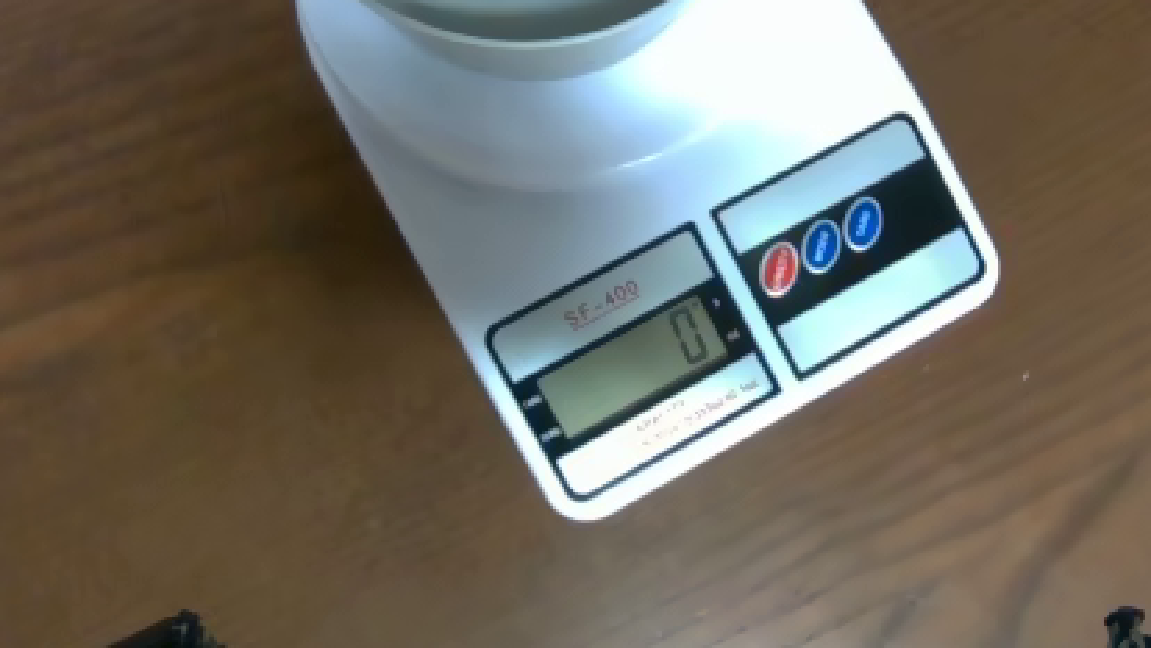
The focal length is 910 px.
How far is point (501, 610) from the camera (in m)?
0.26
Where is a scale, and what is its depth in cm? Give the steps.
Position in the image: (690, 223)
Endpoints: (413, 248), (862, 9)
Size in pixels = √((862 − 413)² + (248 − 9)²) = 509 px
Actual size ≈ 14.9 cm
Distance from the camera = focal length × actual size ÷ size in pixels = 910 × 14.9 ÷ 509 = 26.6 cm
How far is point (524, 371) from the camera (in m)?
0.25
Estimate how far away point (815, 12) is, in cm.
26.8
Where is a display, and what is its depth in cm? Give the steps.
Position in the image: (671, 346)
Endpoints: (552, 407), (713, 325)
Size in pixels = √((713 − 552)² + (407 − 325)²) = 181 px
Actual size ≈ 5.1 cm
Distance from the camera = focal length × actual size ÷ size in pixels = 910 × 5.1 ÷ 181 = 25.6 cm
